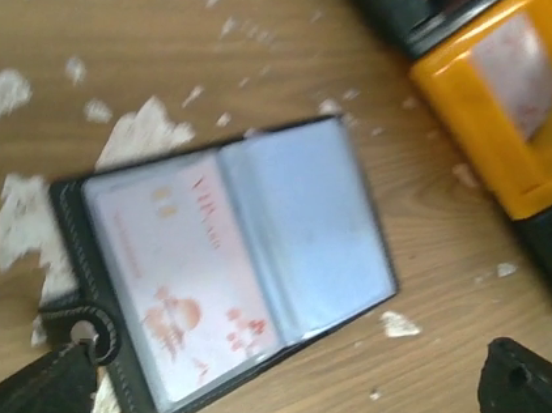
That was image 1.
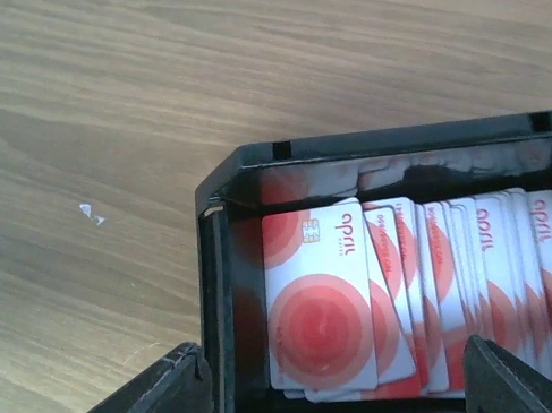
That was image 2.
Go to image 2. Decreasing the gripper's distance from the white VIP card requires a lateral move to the right.
